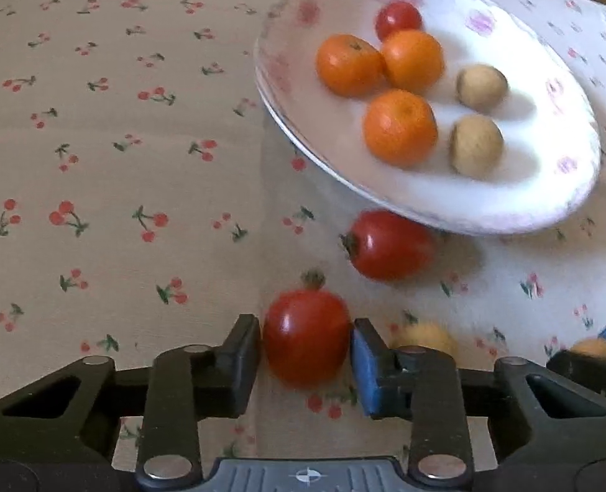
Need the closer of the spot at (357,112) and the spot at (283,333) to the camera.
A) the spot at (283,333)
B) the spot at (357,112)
A
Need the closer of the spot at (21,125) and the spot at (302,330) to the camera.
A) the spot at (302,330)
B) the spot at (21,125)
A
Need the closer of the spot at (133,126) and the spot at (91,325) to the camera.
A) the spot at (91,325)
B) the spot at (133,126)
A
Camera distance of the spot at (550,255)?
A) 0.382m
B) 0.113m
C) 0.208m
C
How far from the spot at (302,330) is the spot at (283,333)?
0.006m.
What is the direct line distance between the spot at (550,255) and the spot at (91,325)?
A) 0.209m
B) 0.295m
A
